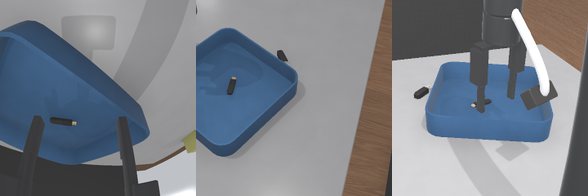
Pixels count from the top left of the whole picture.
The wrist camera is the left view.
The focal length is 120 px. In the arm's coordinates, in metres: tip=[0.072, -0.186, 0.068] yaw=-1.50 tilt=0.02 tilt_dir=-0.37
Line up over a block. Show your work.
Block: at (194, 141)
Going straight down, the gripper lands at: (82, 81)
Gap right in the picture ~ 0.327 m
Gap up in the picture ~ -0.188 m
Picture right, in the arm's axes = (cos(yaw), sin(yaw)) = (cos(-1.50), sin(-1.50)) = (0.071, -0.997)
Picture up, in the arm's axes = (-sin(yaw), cos(yaw)) = (0.997, 0.071)
Move = gap right * picture right + gap up * picture up = 0.327 * (0.071, -0.997) + (-0.188) * (0.997, 0.071) = (-0.164, -0.339) m
Target = tip + move = (0.072, -0.186) + (-0.164, -0.339) = (-0.092, -0.525) m
Length of the move = sqrt((-0.164)**2 + (-0.339)**2) = 0.377 m
Lined up before moving (within 0.02 m)? 0.377 >= 0.02, so no
